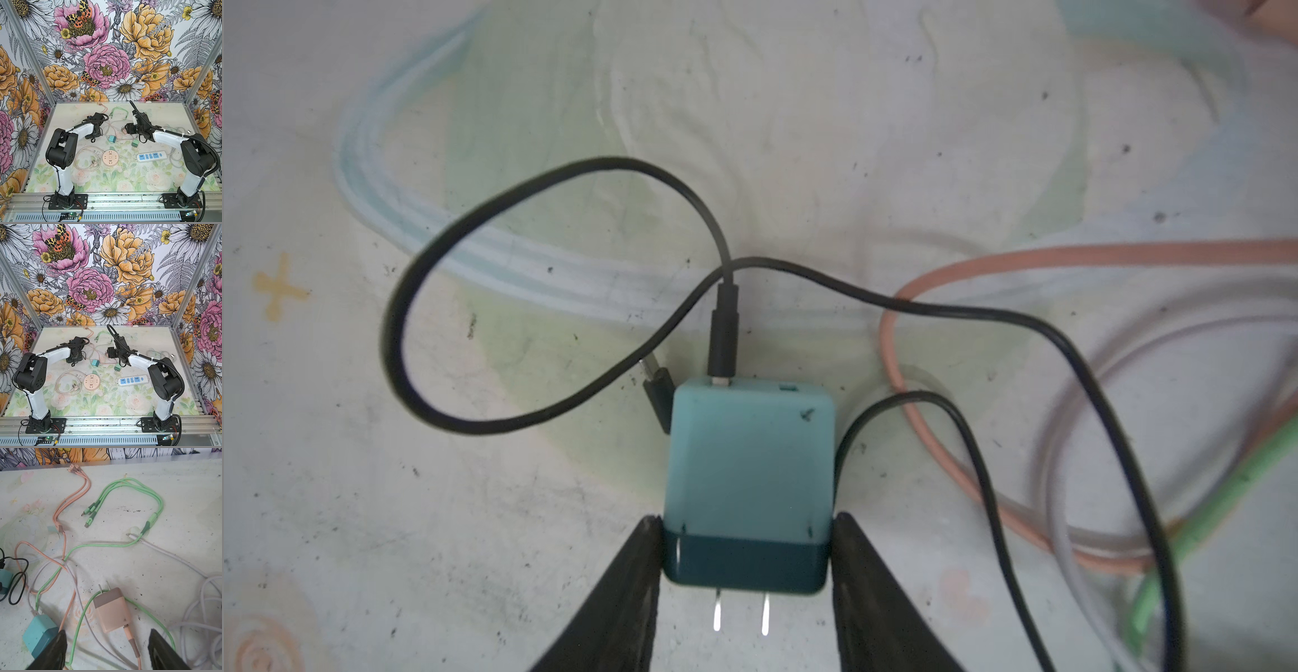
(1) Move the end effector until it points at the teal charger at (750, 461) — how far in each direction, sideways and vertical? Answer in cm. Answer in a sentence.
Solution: It needs 0.1 centimetres to the right and 2.2 centimetres up.
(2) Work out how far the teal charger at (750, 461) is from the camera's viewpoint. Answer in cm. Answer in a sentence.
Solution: It's about 8.8 centimetres away.
